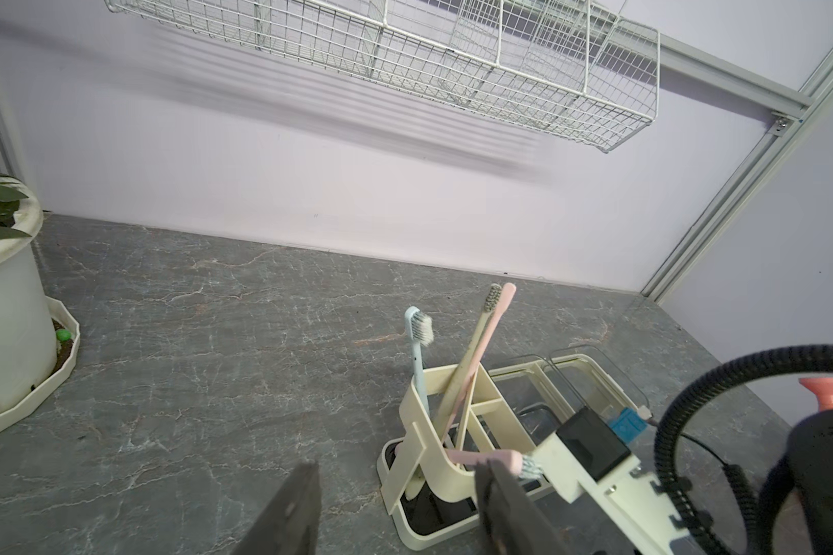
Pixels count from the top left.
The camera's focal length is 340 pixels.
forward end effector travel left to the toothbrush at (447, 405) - 14 centimetres
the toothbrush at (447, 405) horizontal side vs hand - right
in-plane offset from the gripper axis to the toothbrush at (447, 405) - right 4 centimetres, down 11 centimetres
